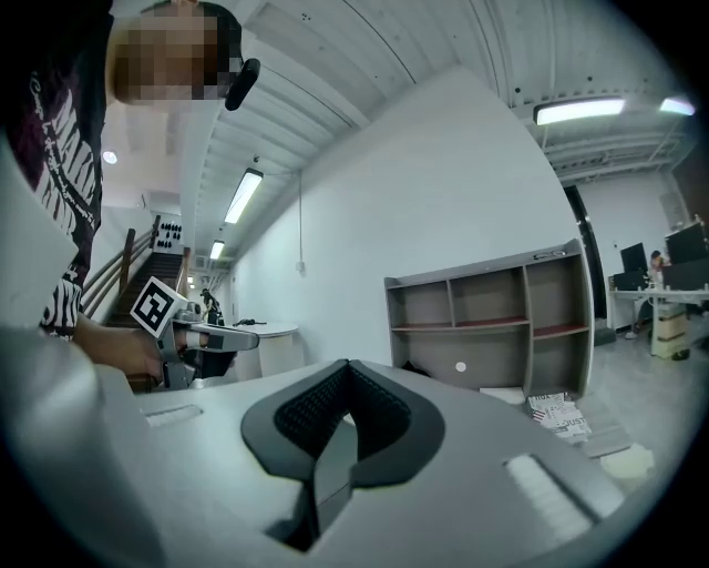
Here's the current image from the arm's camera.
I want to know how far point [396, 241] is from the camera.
It's about 37.9 inches away.

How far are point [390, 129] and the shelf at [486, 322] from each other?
Approximately 55.0 inches.

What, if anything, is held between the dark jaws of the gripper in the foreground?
The gripper isn't holding anything between its jaws.

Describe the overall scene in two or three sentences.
This is a wide fisheye view of an indoor workspace with white walls and a pale ribbed ceiling. A person in a dark printed shirt stands on the left holding a device with a black-and-white square marker, with a staircase behind them. A grey unit with open compartments stands against the wall, and desks with monitors are visible on the far right.

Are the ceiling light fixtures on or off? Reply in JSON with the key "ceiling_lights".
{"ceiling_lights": "on"}

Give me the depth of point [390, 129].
It's roughly 39.0 inches from the lens.

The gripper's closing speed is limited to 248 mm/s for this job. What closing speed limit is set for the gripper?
The gripper's closing speed is limited to 248 mm/s.

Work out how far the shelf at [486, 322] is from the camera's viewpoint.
Somewhere near 23.1 inches.

